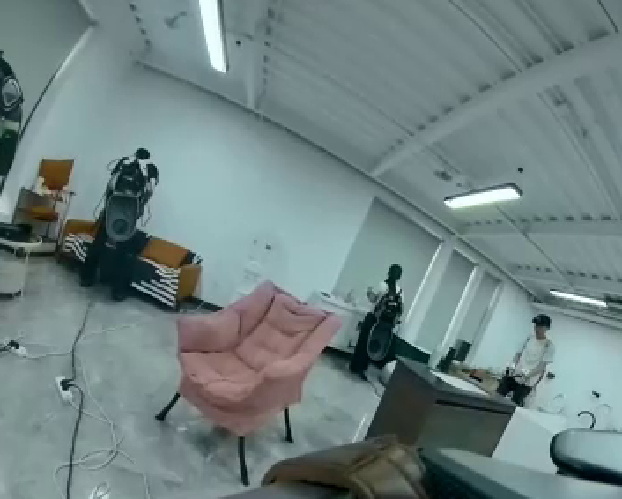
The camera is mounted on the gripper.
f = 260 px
Question: how far is it the surface at (377, 171) to the surface at (409, 136)
I need it in metres. Roughly is fine. Leave out the unit.
Answer: 1.0

Question: What is the distance between the camera and the surface at (434, 251), in metres? Roughly is fine. Leave out the unit.
Answer: 4.5

Question: Tell me: the surface at (392, 406) or the surface at (266, 140), which is nearer the camera?
Answer: surface at (392, 406)

Question: Of the surface at (409, 136) and the surface at (265, 156), which has the smaller depth?
Answer: surface at (409, 136)

